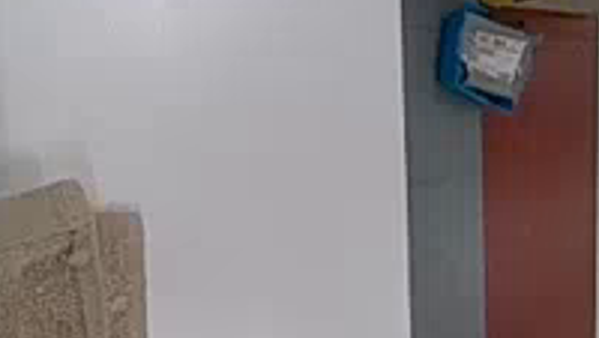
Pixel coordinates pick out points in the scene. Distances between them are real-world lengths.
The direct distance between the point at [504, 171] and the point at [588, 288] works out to 83.3 cm.
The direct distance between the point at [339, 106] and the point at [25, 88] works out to 16.6 cm.
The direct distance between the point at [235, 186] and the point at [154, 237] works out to 4.8 cm.
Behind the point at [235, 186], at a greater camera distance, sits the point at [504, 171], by 185.6 cm.
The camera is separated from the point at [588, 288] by 266.0 cm.
